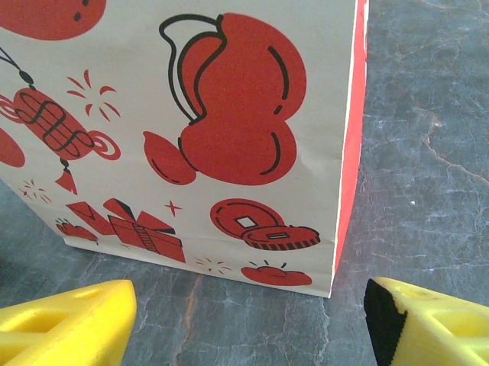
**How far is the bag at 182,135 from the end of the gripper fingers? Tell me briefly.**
Looks like 6 cm.

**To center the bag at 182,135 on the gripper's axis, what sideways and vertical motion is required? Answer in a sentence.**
It's 2 cm left and 4 cm up in the gripper's frame.

